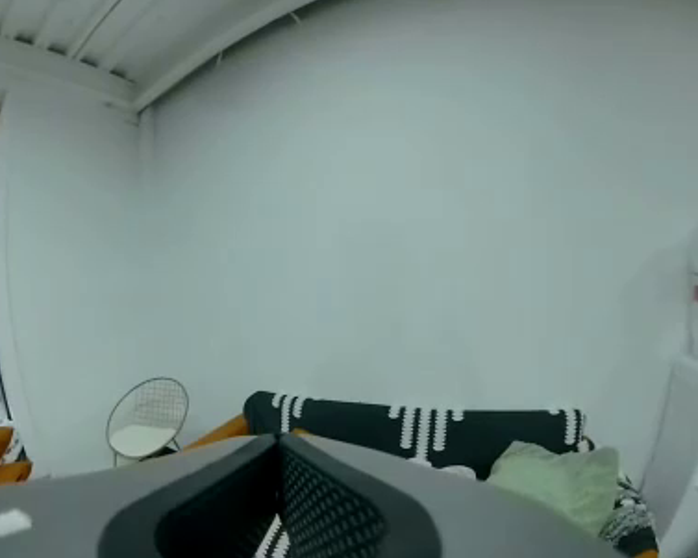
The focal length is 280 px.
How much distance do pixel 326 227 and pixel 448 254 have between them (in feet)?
1.959

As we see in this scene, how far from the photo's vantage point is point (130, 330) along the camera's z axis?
5.279 feet

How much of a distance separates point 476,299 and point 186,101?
2325mm

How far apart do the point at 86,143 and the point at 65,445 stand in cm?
216.2

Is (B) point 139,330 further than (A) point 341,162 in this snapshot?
Yes

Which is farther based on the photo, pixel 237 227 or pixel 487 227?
pixel 237 227

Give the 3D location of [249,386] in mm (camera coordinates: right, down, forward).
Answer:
(-596, 661, 1550)

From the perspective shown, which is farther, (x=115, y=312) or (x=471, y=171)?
(x=115, y=312)

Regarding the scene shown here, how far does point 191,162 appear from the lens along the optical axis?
1683 mm

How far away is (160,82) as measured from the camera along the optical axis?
157.9cm

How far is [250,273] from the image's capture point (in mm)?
1542

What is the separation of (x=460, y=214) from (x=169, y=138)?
2.063 metres

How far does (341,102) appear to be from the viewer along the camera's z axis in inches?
54.94

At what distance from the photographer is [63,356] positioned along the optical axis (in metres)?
1.141

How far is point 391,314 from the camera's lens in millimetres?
1327

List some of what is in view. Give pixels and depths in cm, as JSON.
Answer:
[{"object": "sofa", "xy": [454, 432], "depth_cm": 118.5}]

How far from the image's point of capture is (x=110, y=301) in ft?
4.894

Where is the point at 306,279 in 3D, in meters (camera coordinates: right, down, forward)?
(-0.220, -0.001, 1.448)
